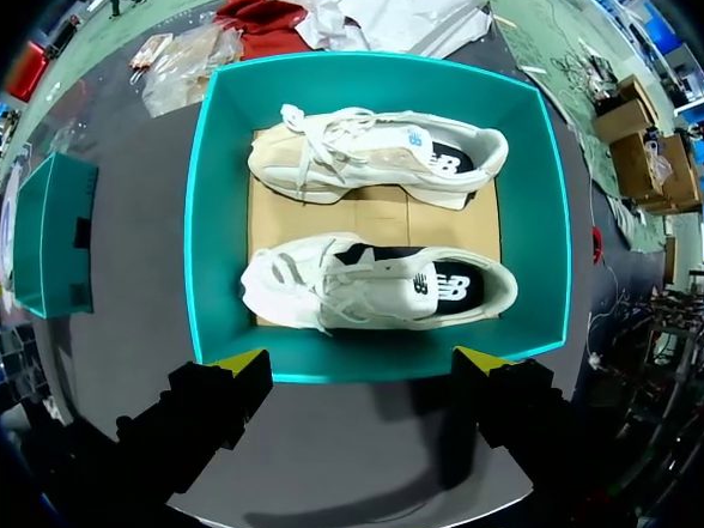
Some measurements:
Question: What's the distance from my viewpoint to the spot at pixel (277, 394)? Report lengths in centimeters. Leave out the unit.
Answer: 32.4

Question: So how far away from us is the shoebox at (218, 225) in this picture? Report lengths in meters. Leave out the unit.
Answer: 0.231

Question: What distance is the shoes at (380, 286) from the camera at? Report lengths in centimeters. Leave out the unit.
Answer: 22.7

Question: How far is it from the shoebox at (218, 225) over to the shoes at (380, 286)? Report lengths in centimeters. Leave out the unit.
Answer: 17.1

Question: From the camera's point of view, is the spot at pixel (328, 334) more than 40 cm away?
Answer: no

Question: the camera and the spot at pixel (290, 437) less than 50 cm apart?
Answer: yes

